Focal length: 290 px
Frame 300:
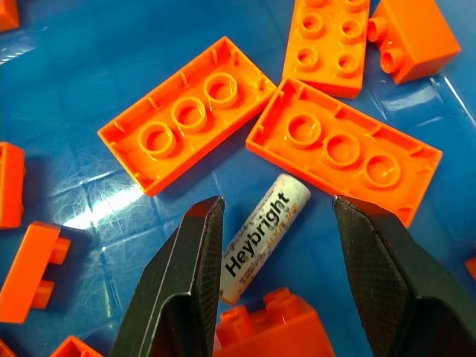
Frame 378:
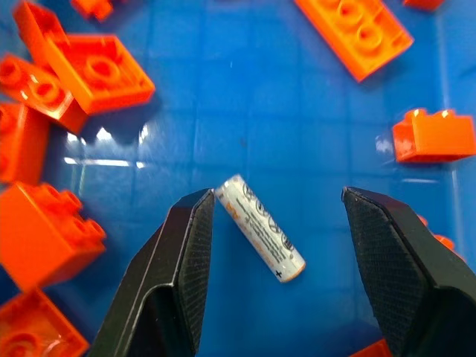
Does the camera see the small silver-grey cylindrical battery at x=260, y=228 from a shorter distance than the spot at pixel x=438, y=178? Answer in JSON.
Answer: {"estimate": true}
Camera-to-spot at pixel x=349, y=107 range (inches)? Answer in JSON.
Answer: {"estimate_in": 5.8}
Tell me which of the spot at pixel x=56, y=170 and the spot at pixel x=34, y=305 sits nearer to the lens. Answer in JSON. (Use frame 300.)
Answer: {"estimate": "spot at pixel x=34, y=305"}
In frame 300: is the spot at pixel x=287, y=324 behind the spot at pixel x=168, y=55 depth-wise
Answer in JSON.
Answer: {"estimate": false}
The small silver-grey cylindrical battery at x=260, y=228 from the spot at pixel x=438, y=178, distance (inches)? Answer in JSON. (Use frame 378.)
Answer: {"estimate_in": 3.8}
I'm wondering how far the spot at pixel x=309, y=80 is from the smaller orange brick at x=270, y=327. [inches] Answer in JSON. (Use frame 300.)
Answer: {"estimate_in": 3.7}
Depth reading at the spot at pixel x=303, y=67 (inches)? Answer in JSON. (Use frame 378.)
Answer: {"estimate_in": 5.9}
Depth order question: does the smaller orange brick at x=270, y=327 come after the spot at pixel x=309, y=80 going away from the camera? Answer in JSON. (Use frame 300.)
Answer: {"estimate": false}
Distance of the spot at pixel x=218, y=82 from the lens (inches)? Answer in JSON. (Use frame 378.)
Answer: {"estimate_in": 5.6}
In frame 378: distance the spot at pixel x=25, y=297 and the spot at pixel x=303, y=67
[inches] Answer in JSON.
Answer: {"estimate_in": 6.1}
